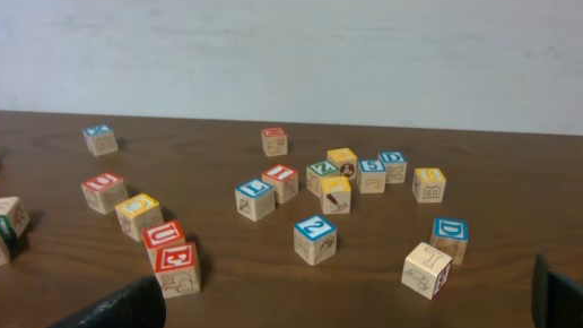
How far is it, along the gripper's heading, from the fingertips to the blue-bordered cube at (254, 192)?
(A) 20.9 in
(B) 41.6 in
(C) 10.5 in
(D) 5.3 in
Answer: C
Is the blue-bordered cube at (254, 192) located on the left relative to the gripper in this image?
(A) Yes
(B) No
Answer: A
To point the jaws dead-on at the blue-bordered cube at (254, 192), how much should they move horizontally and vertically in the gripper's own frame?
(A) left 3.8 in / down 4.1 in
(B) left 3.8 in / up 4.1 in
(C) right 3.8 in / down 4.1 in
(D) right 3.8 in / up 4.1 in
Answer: A
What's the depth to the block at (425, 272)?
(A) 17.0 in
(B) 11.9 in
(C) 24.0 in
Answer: B
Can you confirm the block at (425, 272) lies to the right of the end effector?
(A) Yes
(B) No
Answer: A
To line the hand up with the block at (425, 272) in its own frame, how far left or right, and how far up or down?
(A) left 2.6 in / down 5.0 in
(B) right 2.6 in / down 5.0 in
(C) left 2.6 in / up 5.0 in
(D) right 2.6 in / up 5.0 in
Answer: B
